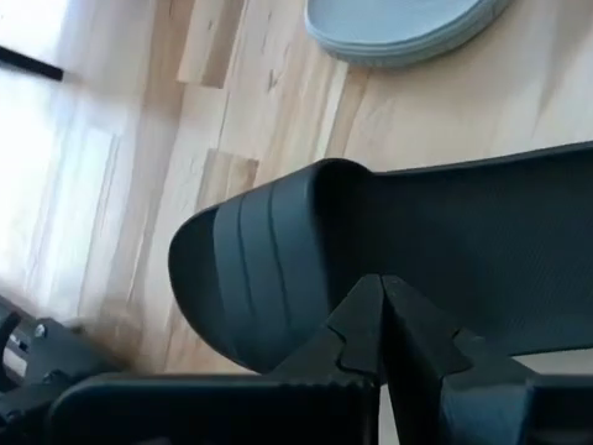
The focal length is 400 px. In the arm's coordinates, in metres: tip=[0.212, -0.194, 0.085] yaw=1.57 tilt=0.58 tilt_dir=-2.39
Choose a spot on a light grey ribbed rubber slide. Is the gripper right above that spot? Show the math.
Light grey ribbed rubber slide: pixel (376, 32)
Spot straight below the gripper: (442, 279)
Gap right in the picture ≈ -0.029 m
Gap up in the picture ≈ 0.117 m
Picture right, in the arm's axes = (cos(yaw), sin(yaw)) = (cos(1.57), sin(1.57)) = (0.001, 1.000)
Picture up, in the arm's axes = (-sin(yaw), cos(yaw)) = (-1.000, 0.001)
Move = gap right × picture right + gap up × picture up = -0.029 × (0.001, 1.000) + 0.117 × (-1.000, 0.001) = (-0.117, -0.029) m
Target = tip + move = (0.212, -0.194) + (-0.117, -0.029) = (0.095, -0.223) m
Distance to move = √((-0.117)² + (-0.029)²) = 0.121 m
Lined up (within 0.02 m)? 0.121 ≥ 0.02, so no
